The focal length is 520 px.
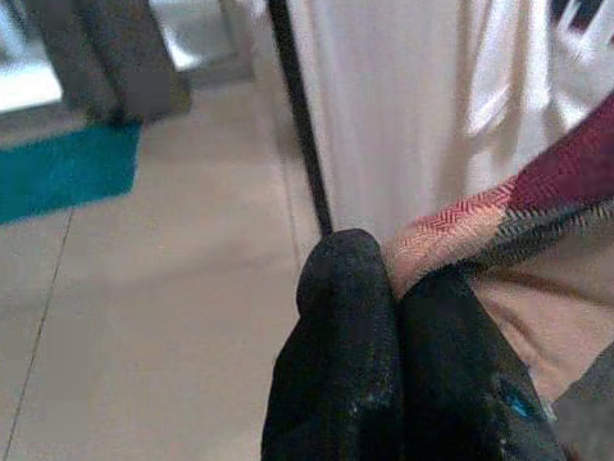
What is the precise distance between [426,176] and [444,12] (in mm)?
238

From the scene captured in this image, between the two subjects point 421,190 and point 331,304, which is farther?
point 421,190

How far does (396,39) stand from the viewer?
571 mm

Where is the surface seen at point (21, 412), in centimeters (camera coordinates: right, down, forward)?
(-53.1, 33.8, 101.3)

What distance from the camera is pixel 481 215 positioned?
0.079m

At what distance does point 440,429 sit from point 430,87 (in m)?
0.570

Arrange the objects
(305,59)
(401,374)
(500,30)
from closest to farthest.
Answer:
1. (401,374)
2. (500,30)
3. (305,59)

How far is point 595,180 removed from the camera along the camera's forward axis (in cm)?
7.4

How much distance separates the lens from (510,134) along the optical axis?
529mm

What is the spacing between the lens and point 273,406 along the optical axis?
0.215 ft

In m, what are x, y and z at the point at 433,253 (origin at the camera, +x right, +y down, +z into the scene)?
(0.019, 0.003, 0.078)

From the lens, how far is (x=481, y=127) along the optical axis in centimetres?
55.7

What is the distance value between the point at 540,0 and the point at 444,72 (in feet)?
0.485

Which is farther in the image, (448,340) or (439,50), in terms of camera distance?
(439,50)

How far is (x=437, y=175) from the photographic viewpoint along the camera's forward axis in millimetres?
678

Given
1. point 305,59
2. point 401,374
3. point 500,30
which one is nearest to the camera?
point 401,374

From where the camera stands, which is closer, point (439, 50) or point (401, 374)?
point (401, 374)

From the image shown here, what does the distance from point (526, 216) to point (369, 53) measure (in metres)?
0.569

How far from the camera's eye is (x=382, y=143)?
27.65 inches

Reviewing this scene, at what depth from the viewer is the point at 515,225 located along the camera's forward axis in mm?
78

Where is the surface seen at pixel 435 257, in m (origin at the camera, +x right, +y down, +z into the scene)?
(0.019, 0.004, 0.078)

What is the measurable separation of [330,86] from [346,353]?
0.638m
